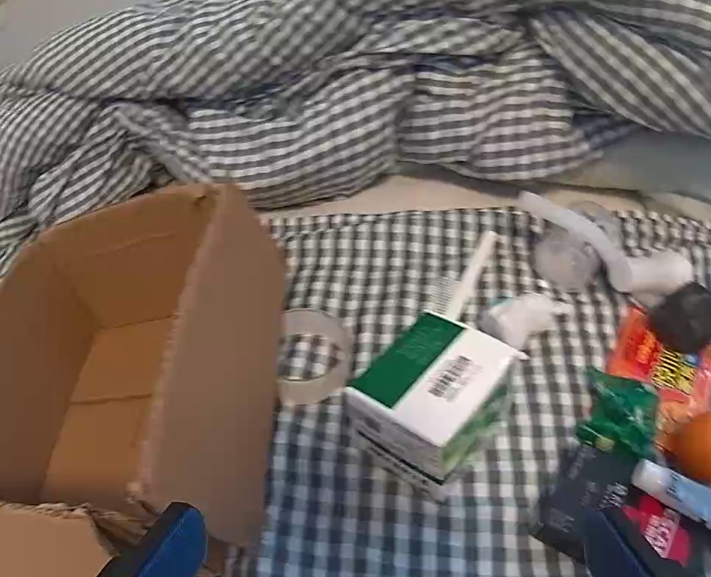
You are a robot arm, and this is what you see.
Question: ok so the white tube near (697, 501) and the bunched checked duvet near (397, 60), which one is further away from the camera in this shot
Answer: The bunched checked duvet

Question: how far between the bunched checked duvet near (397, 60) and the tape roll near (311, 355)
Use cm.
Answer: 33.7 cm

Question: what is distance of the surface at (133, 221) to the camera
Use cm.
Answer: 38.9 cm

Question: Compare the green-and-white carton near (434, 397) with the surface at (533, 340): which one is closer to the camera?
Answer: The green-and-white carton near (434, 397)

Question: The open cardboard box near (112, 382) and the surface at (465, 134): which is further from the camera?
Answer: The surface at (465, 134)

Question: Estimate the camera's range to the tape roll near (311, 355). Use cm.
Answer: 39.5 cm

